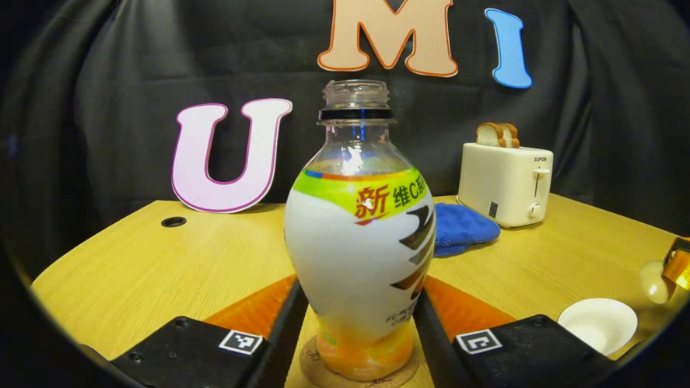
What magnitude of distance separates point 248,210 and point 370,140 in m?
0.469

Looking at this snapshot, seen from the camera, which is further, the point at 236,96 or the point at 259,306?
the point at 236,96

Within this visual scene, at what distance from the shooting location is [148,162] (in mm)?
483

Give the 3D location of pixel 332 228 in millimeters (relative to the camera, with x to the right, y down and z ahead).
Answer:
(-4, 14, 84)

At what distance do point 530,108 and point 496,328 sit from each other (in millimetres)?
797

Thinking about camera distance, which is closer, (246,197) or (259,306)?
(259,306)

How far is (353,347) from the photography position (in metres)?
0.121

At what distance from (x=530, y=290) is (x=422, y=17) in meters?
0.718

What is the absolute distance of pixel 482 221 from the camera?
0.354 meters

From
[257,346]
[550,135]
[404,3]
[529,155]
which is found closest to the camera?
[257,346]

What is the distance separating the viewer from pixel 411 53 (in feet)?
1.687

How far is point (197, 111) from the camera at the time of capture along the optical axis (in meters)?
0.477

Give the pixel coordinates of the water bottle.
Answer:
(360,249)

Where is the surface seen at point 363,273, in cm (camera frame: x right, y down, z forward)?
(0.6, 3.3, 8.7)

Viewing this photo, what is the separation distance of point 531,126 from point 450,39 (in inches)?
15.57

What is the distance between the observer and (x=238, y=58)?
0.454 metres

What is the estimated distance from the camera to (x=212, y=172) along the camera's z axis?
530 mm

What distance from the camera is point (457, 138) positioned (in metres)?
0.609
